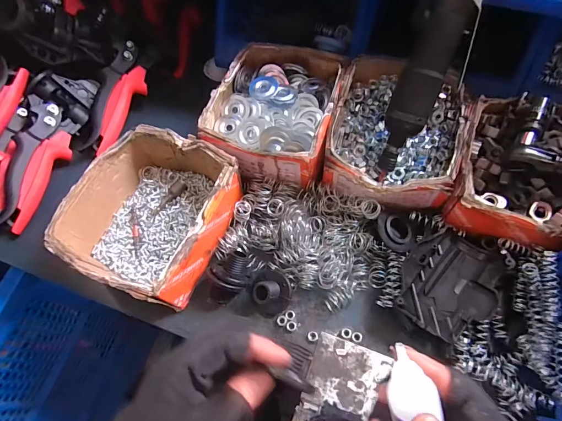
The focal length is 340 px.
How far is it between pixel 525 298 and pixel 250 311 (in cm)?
26.3

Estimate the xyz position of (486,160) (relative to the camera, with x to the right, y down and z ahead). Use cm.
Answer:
(21.8, -5.3, 36.0)

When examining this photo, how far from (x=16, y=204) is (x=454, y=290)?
1.605ft

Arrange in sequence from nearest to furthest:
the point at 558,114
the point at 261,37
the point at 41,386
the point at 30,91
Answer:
the point at 558,114 < the point at 30,91 < the point at 261,37 < the point at 41,386

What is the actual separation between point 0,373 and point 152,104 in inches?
17.44

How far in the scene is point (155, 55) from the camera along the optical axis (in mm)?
481

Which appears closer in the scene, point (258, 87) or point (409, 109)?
point (409, 109)

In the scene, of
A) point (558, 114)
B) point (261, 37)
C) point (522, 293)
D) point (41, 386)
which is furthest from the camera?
point (41, 386)

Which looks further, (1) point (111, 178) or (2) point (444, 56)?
(1) point (111, 178)

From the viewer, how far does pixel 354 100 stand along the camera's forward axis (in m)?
0.418

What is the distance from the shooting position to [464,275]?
32.0 centimetres

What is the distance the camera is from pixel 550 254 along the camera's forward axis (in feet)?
0.964

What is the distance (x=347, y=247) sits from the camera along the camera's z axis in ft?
1.161

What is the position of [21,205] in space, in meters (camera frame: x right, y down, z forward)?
(-0.310, -0.006, 0.403)

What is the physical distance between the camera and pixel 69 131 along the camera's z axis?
0.439 meters

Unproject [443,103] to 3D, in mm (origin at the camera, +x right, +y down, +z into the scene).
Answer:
(186, -122, 388)

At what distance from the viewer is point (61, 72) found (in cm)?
46.8

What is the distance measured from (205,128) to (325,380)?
278 mm

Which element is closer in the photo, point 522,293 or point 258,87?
point 522,293

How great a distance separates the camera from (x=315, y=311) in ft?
1.138

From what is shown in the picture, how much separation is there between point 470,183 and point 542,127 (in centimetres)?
9.5

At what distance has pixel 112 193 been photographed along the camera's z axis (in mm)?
385

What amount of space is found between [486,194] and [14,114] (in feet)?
1.821
